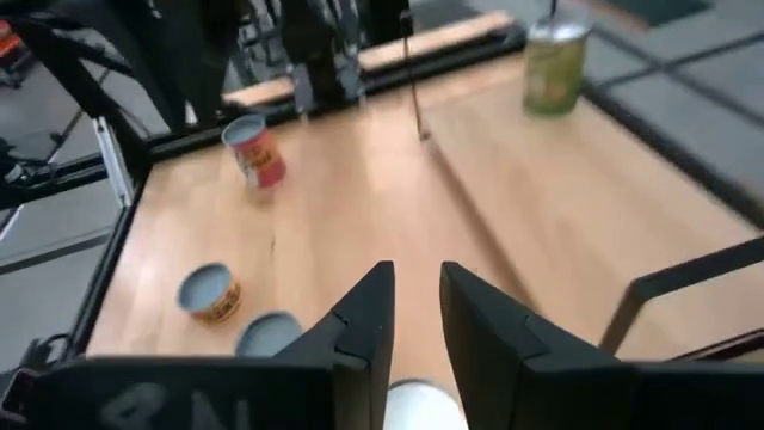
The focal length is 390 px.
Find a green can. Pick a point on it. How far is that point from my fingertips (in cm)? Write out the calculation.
Where the fingertips would meet: pixel (418, 280), depth ≈ 10.9 cm
Green can: pixel (555, 48), depth ≈ 42.5 cm
Ahead = object depth − fingertip depth = 42.5 − 10.9 = 31.6 cm
Right of the fingertips ≈ 18.3 cm
Down from the fingertips ≈ -20.3 cm
Straight-line distance = √(ahead² + right² + down²) = √(31.6² + 18.3² + (-20.3)²) = 41.8 cm
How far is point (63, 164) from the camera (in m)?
0.729
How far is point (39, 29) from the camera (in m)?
0.524
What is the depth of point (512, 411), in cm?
6.1
